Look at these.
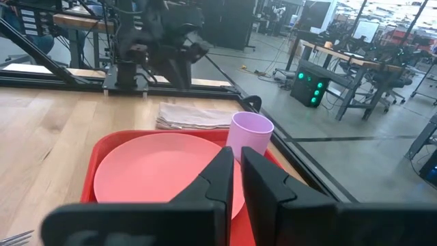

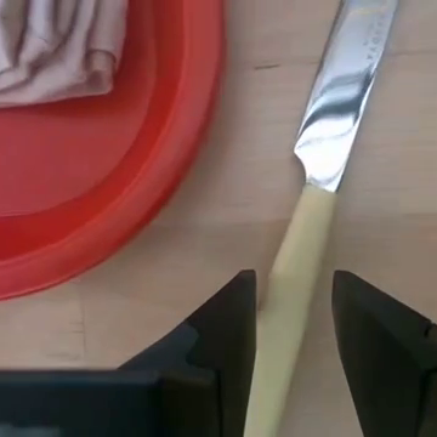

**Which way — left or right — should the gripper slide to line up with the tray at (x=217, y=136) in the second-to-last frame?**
left

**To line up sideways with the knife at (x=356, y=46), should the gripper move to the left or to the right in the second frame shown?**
right

